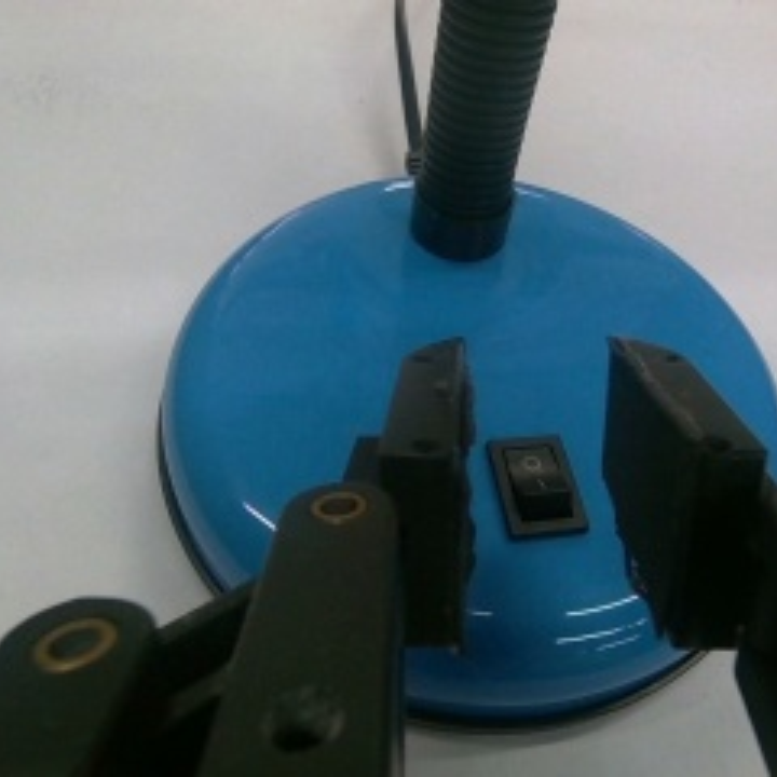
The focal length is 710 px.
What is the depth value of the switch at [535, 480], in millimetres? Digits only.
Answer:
130
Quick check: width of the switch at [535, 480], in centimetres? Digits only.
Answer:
1.4
